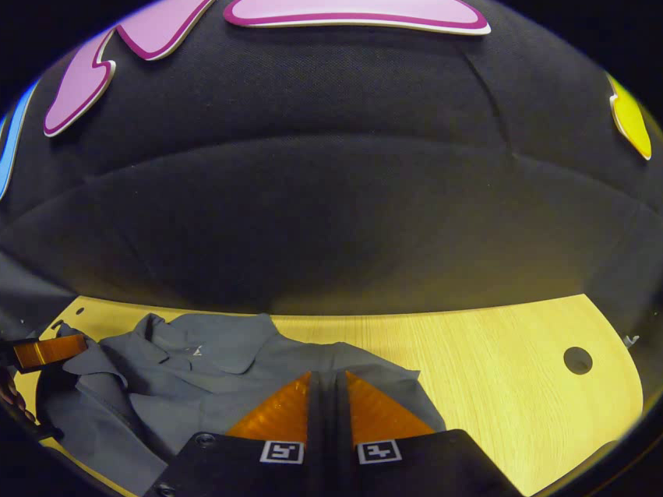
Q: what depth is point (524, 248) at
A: Its depth is about 19.7 cm.
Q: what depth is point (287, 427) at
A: Its depth is about 7.6 cm.
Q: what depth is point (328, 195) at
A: Its depth is about 16.7 cm.
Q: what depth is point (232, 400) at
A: Its depth is about 18.3 cm.
